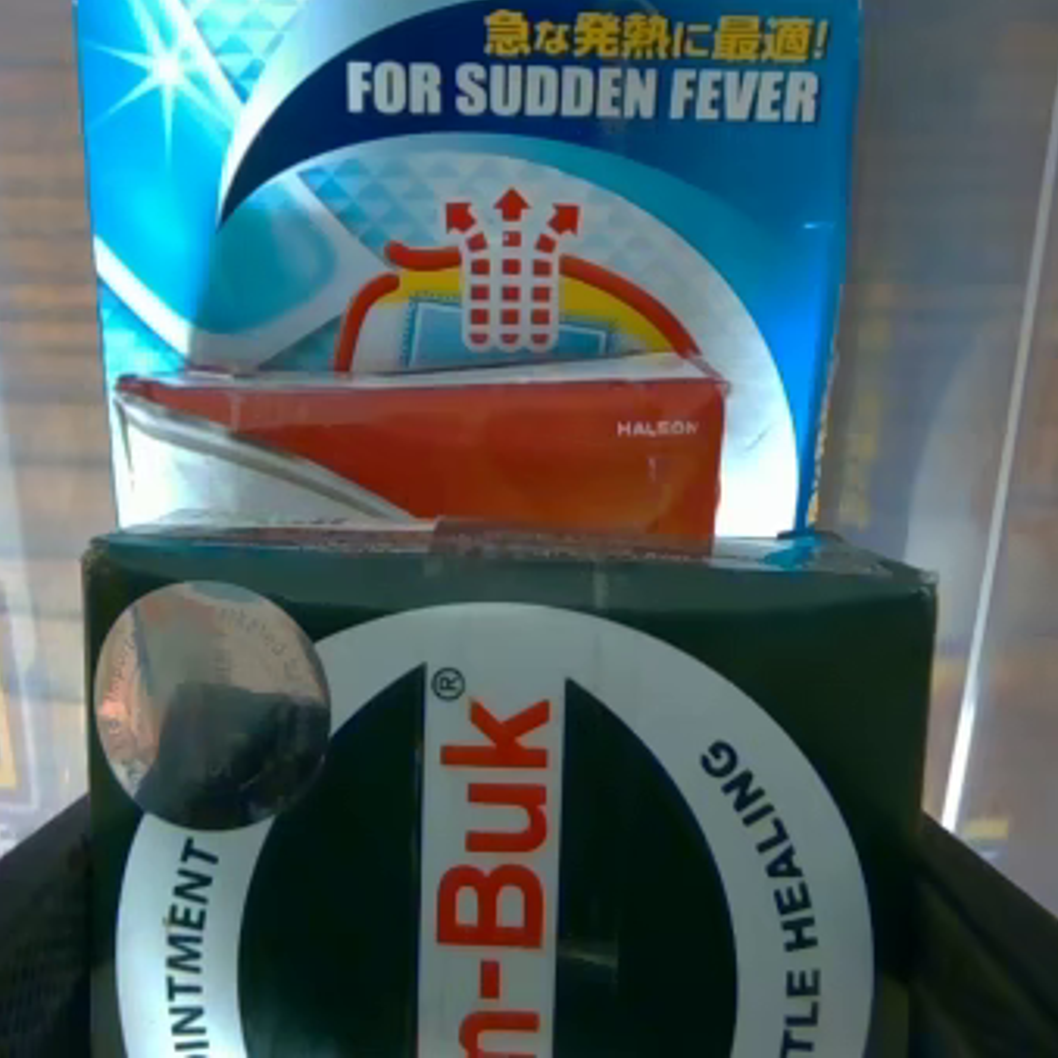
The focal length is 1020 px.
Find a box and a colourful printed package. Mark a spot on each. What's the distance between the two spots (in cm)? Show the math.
Box: at (513, 813), depth ≈ 7.1 cm
Colourful printed package: at (435, 173), depth ≈ 13.5 cm
Gap in the image plane ≈ 6.6 cm
Depth gap = 13.5 − 7.1 = 6.4 cm
Total distance = √(gap in the image plane² + depth gap²) = √(6.6² + 6.4²) = 9.2 cm
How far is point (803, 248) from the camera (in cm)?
14.0
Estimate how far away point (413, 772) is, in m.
0.07
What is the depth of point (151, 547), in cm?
7.3
